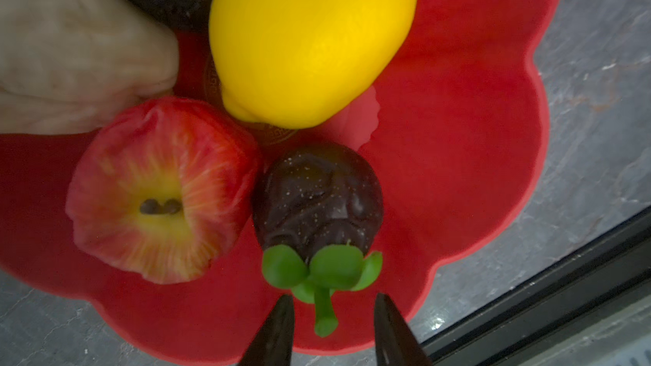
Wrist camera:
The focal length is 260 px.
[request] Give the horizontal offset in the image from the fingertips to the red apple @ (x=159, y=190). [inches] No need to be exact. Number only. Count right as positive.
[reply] -2
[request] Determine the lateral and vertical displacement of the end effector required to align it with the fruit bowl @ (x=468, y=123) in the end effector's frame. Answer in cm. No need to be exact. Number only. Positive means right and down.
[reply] 6, -5
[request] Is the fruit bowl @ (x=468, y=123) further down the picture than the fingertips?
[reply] No
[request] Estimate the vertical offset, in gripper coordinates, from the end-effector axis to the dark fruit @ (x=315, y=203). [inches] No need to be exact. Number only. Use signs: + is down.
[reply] -1
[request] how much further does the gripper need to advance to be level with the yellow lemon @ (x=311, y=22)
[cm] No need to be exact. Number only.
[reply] 3
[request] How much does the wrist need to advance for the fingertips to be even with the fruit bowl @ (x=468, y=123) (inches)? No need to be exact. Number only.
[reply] 2
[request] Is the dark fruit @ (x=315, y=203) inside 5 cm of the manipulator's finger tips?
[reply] Yes
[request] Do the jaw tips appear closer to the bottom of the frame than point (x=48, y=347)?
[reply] No
